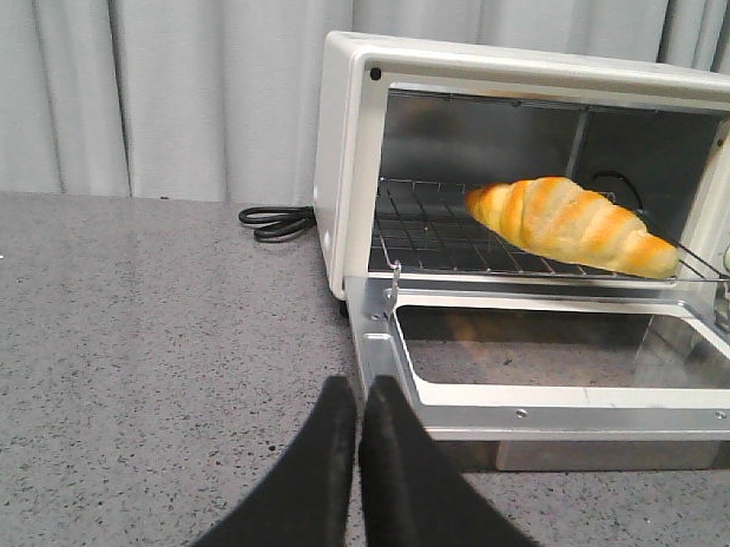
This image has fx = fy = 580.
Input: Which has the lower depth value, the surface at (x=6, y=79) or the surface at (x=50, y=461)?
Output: The surface at (x=50, y=461).
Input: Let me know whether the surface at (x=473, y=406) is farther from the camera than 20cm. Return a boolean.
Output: True
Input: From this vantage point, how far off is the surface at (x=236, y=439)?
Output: Roughly 33.0cm.
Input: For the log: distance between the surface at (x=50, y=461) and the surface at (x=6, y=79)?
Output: Roughly 46.8cm.
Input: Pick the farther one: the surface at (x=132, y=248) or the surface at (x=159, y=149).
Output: The surface at (x=159, y=149).
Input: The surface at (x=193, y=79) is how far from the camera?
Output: Roughly 62.3cm.
